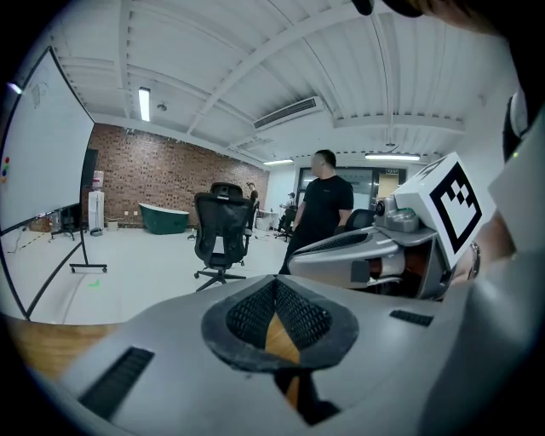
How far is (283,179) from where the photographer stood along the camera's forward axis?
5362 mm

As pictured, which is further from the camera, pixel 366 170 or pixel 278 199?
pixel 278 199

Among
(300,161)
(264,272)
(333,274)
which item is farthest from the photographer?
(300,161)

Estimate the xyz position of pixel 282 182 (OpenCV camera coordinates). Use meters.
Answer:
(0.400, -1.404, 5.393)

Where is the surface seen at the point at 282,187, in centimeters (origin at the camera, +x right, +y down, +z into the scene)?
(39.7, -117.5, 537.2)

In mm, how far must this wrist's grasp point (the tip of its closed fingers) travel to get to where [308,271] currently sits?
25

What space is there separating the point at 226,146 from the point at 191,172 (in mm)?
1516

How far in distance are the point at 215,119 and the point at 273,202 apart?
376.6cm

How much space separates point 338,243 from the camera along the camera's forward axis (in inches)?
5.29

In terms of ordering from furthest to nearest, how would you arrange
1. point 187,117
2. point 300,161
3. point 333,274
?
point 300,161, point 187,117, point 333,274

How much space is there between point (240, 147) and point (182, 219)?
114.15 inches

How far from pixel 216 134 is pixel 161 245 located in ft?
11.268

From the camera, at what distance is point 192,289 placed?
1.229m

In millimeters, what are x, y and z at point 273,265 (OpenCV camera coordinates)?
(15, 897, 2209)

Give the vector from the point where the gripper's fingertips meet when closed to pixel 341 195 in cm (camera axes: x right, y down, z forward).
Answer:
(53.9, -21.3, 84.5)

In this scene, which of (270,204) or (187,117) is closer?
(187,117)

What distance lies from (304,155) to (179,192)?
421.9 centimetres

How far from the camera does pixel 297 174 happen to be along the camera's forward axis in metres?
5.039

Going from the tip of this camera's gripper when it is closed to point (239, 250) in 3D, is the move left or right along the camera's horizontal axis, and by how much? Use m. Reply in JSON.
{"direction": "left", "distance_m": 0.345}

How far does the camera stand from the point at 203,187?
3723mm

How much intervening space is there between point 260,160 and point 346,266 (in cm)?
538.6

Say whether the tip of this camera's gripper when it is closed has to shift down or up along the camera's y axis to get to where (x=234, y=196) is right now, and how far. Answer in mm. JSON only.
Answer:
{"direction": "up", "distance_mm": 217}

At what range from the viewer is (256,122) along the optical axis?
7.635 ft

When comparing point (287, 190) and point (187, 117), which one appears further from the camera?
point (287, 190)

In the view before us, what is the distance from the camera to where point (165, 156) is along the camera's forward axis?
267.3cm

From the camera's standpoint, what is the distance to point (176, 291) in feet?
3.652

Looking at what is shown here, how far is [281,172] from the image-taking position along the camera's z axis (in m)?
5.450
